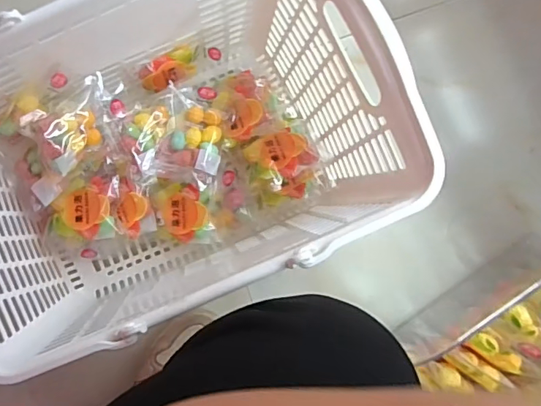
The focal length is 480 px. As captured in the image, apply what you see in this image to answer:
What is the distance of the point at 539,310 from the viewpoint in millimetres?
561

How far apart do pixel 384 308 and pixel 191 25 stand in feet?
1.348

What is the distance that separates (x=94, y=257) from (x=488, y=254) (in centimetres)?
48.7

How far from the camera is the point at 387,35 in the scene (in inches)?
16.73

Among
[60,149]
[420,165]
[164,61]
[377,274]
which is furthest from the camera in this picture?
[377,274]

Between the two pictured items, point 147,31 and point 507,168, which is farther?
point 507,168

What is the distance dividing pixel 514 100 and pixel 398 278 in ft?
0.888

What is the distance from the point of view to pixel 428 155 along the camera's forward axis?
16.85 inches

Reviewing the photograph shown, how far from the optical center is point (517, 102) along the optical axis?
2.219ft

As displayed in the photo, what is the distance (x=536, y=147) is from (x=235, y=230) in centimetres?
38.6

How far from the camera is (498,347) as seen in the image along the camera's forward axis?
561 millimetres

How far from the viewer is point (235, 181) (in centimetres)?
58.6

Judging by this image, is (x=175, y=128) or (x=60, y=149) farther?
(x=175, y=128)

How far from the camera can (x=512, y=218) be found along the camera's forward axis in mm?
665

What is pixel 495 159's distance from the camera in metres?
0.678

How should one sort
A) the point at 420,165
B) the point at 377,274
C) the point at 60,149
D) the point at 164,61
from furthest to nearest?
1. the point at 377,274
2. the point at 164,61
3. the point at 60,149
4. the point at 420,165

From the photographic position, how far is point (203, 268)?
21.44 inches

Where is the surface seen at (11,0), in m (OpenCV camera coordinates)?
(-0.365, -0.286, 0.612)

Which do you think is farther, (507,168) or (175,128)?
(507,168)

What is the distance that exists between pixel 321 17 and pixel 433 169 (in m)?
0.182

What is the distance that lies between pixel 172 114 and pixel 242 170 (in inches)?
4.22

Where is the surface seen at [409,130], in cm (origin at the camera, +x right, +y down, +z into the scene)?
(11.2, -6.3, 43.7)

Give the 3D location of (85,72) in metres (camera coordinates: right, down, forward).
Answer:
(-0.213, -0.150, 0.517)
